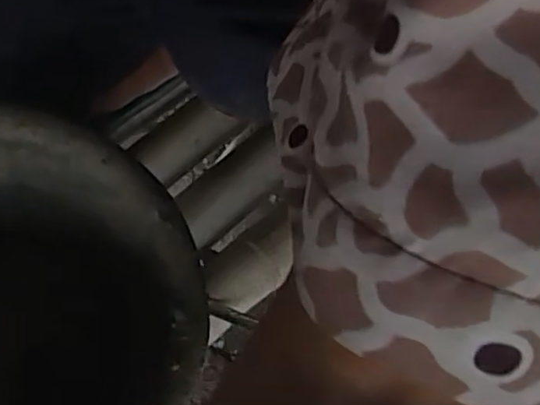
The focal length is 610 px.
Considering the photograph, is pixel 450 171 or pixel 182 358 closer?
pixel 450 171

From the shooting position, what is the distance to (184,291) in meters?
0.353

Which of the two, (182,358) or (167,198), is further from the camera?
(167,198)

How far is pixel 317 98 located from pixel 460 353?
0.085 meters

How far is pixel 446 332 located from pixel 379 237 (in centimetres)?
2.0

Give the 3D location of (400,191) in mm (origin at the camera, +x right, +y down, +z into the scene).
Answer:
(23, -2, 112)

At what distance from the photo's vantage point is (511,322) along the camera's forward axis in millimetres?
107

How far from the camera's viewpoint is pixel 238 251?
547mm

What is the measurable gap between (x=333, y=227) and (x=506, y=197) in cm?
3.3

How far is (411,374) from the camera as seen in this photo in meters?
0.117

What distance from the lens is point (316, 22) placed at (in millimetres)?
191

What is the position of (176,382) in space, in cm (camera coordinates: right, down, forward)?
(-5.1, 9.8, 32.7)

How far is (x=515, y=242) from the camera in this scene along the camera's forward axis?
0.102 metres

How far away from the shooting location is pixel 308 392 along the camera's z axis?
13.1 cm

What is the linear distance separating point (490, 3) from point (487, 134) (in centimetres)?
2.1

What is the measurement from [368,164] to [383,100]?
0.012 metres

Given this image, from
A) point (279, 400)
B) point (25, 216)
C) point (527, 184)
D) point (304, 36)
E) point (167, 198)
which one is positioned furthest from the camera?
point (25, 216)

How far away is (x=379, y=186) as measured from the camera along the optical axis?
4.49 inches

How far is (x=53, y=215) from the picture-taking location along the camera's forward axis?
41.1 centimetres

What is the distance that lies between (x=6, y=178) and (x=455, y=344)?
0.364 meters

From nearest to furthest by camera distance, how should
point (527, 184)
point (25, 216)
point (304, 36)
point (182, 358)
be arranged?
point (527, 184), point (304, 36), point (182, 358), point (25, 216)

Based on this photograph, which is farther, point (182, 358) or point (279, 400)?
point (182, 358)

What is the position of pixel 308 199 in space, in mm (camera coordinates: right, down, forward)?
(8, 0, 133)
